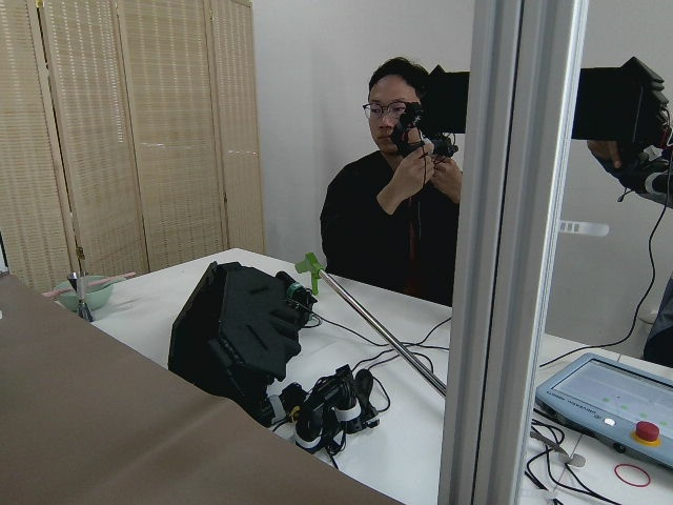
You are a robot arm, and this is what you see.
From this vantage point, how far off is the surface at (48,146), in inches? About 60.9 in
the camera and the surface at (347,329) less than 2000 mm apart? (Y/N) Y
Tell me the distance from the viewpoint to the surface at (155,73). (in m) About 1.955 m
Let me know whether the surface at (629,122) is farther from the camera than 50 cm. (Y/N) Y
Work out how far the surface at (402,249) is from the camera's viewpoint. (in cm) About 137.8 cm
